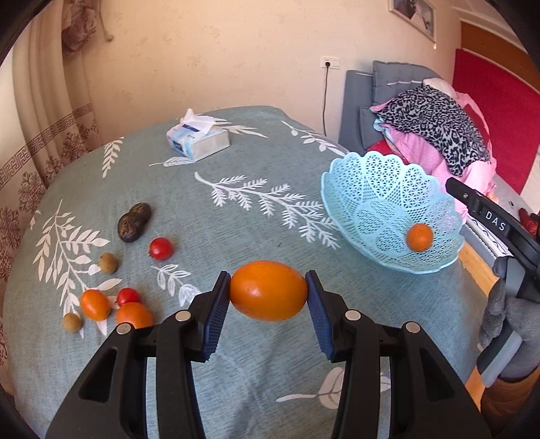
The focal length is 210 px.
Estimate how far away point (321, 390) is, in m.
0.136
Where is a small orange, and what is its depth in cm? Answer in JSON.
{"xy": [419, 237], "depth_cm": 21.4}
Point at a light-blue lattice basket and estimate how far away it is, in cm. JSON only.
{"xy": [368, 189], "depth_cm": 30.7}
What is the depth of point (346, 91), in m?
1.301
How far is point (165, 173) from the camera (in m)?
0.361
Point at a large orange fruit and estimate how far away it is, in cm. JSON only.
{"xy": [269, 290], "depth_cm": 9.8}
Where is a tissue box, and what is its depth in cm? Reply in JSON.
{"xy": [199, 140], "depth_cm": 36.8}
